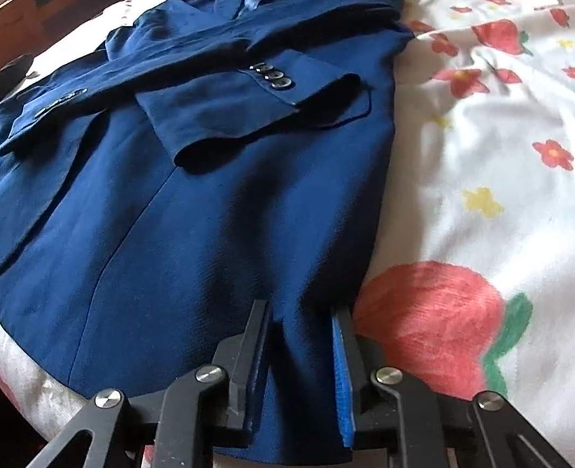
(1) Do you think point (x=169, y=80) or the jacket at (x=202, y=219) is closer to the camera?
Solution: the jacket at (x=202, y=219)
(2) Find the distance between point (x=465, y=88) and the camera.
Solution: 216 millimetres
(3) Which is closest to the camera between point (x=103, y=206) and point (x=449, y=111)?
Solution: point (x=103, y=206)
